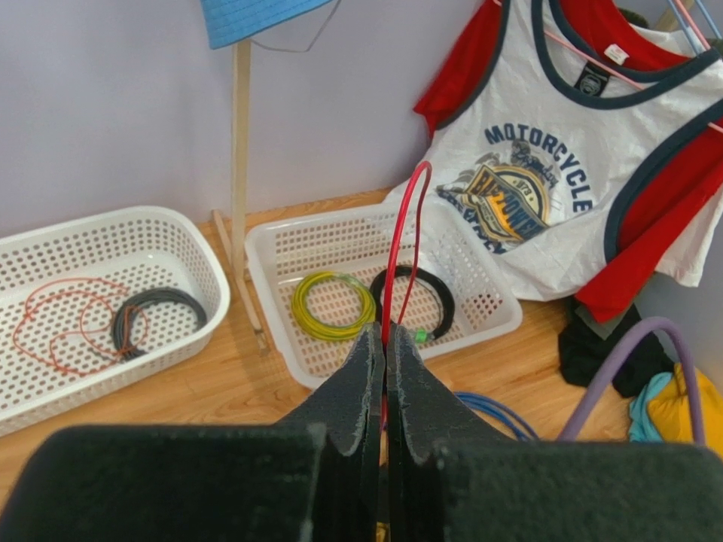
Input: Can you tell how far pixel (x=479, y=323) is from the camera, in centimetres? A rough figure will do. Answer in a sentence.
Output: Seen from the camera, pixel (x=479, y=323) lies at a depth of 76cm.
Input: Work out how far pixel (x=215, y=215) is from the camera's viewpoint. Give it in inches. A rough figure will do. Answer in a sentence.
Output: The z-distance from the camera to pixel (x=215, y=215) is 32in.
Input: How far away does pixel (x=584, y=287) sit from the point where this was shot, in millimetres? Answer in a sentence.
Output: The distance between the lens and pixel (x=584, y=287) is 724mm.
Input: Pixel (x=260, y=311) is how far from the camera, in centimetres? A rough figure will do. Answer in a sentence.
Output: From the viewpoint of this photo, pixel (x=260, y=311) is 74cm away.
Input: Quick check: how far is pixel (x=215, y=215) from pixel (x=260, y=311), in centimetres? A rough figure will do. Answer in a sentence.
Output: distance from pixel (x=215, y=215) to pixel (x=260, y=311) is roughly 19cm
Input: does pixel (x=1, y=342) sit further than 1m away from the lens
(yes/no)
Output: No
